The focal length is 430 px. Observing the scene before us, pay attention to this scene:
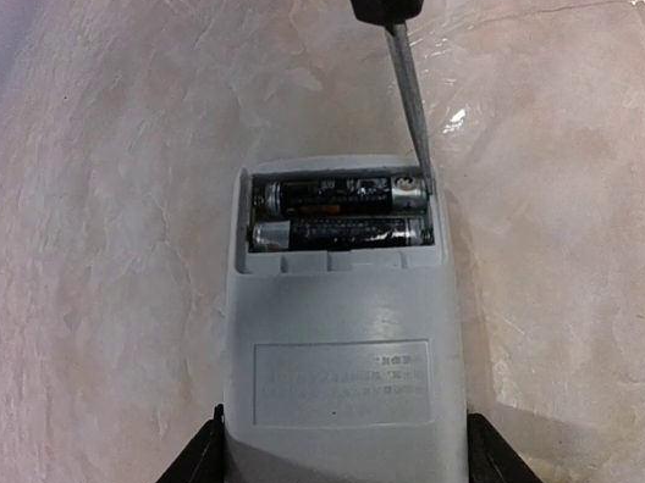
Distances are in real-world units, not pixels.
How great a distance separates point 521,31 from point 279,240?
9.7 cm

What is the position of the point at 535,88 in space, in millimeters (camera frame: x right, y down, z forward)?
(61, -43, 107)

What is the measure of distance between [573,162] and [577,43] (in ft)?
0.129

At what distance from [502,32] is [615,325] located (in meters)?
0.092

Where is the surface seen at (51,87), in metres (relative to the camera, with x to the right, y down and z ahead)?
(-0.238, -0.132, 0.310)

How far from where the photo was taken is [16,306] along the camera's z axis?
25.2 cm

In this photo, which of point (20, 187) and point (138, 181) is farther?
point (20, 187)

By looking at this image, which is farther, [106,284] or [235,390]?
[106,284]

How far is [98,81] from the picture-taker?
0.253 metres

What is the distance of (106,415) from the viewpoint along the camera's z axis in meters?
0.172

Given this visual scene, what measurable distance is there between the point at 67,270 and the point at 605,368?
0.249 meters

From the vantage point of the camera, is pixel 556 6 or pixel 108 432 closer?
pixel 556 6

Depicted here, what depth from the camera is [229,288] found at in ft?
0.332

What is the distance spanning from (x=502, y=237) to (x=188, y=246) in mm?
115

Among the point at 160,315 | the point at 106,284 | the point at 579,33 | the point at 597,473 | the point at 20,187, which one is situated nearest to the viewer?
the point at 597,473

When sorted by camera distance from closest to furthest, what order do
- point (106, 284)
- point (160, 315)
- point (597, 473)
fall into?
point (597, 473) < point (160, 315) < point (106, 284)

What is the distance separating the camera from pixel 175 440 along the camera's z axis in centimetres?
14.8

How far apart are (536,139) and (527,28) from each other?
39 millimetres

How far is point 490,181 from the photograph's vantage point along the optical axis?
11.0 centimetres

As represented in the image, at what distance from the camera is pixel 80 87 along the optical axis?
27.1 cm

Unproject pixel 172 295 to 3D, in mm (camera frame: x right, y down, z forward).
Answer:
(-59, 22, 163)

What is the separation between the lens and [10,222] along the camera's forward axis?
292 mm

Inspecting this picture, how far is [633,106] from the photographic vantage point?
0.091 meters
